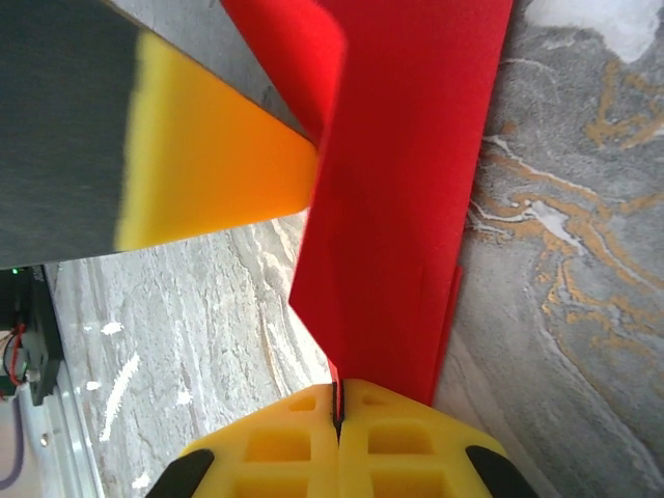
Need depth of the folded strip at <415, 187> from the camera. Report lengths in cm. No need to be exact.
8 cm

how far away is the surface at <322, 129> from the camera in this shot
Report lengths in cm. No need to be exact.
10 cm

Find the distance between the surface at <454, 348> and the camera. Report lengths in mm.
81 mm

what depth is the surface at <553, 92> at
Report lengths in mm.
69 mm

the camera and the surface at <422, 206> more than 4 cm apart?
Yes

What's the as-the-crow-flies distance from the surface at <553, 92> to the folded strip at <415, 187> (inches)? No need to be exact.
1 in

